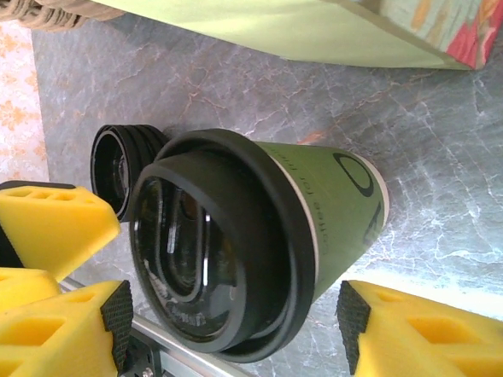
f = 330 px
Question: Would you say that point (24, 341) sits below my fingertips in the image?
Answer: Yes.

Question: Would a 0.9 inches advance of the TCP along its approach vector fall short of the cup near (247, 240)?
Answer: No.

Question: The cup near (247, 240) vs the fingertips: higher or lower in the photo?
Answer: Higher.

